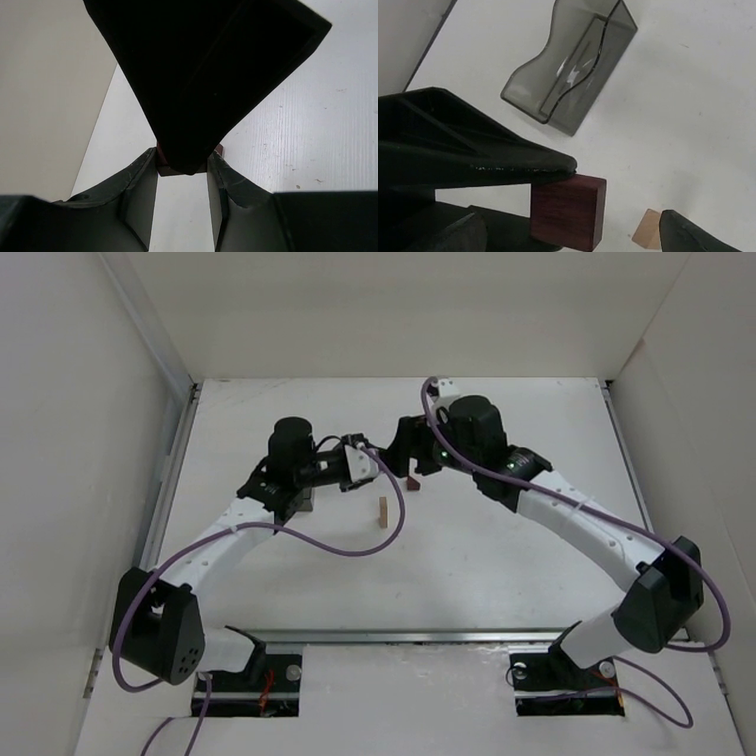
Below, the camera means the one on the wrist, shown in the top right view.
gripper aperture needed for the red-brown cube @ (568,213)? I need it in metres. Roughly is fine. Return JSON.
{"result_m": 0.03}

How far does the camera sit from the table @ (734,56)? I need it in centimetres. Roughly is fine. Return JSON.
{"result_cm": 38}

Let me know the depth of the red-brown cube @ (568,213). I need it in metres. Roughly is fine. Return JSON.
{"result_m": 0.16}

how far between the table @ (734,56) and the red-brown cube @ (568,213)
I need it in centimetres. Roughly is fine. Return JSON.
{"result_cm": 31}

